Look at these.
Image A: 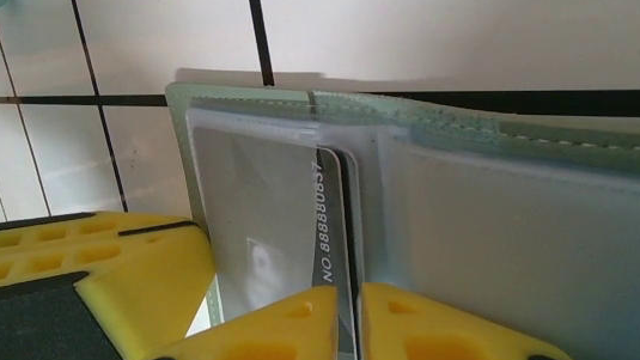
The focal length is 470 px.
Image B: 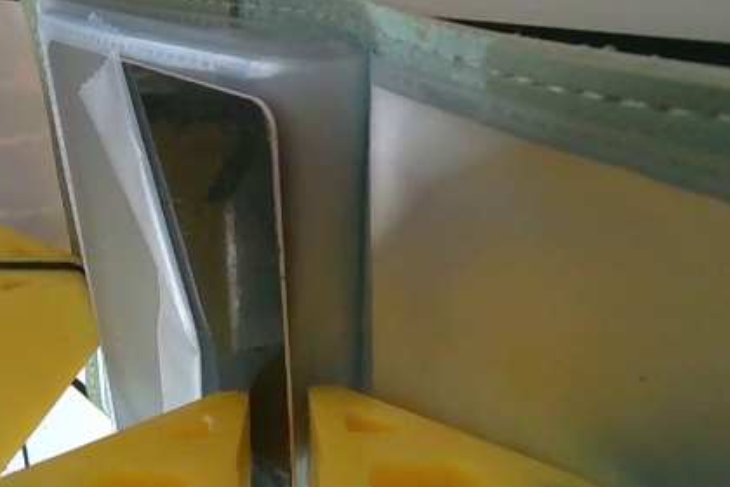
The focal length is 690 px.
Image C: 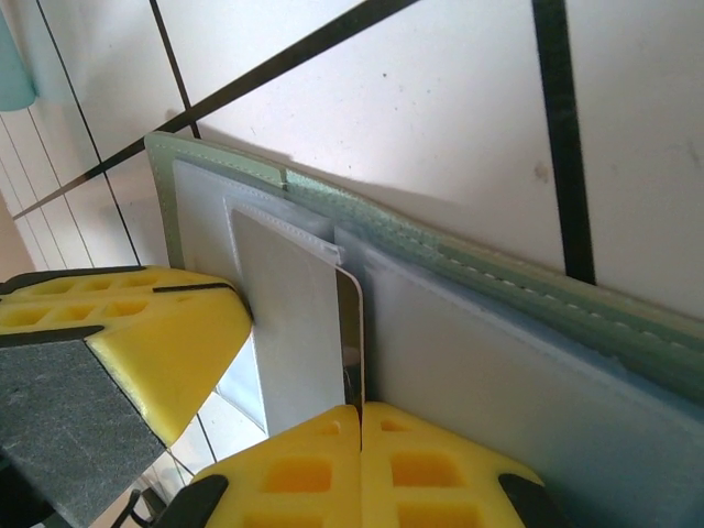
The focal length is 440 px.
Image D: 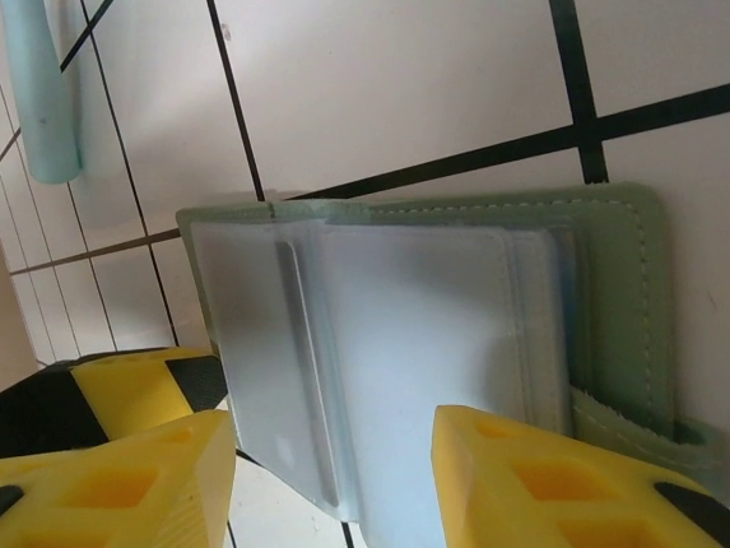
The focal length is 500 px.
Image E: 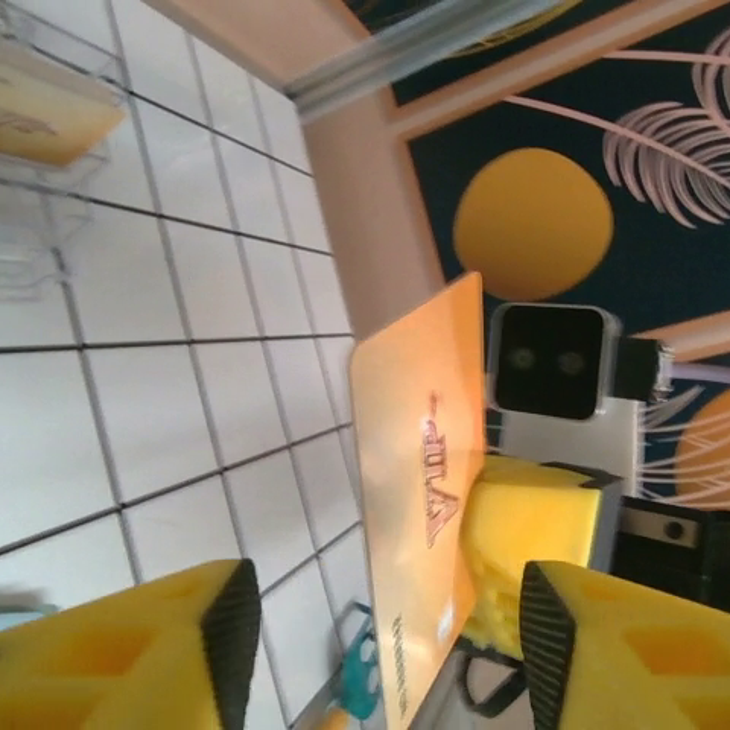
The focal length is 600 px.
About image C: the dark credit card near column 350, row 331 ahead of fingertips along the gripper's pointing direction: 0.009 metres.
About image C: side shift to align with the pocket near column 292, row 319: 0.017 metres left.
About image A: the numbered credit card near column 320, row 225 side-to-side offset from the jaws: 0.006 metres left.
